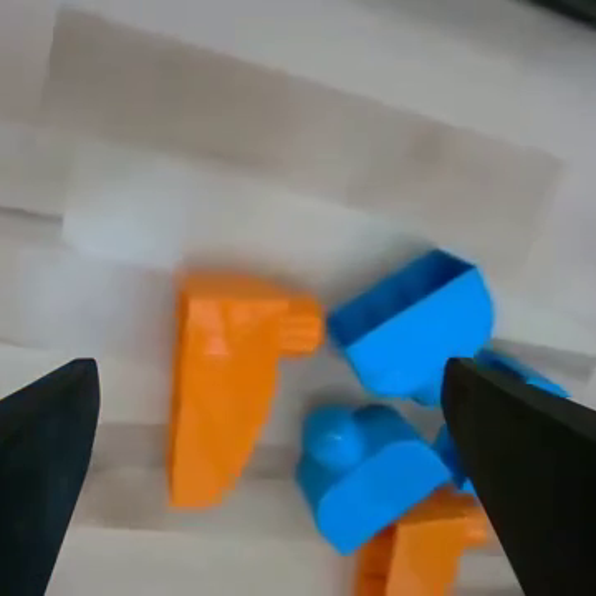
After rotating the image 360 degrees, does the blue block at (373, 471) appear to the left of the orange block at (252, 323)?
No
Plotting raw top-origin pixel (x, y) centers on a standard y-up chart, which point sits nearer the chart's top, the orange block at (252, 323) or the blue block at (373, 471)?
The blue block
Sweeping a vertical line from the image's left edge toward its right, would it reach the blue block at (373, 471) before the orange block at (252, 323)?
No
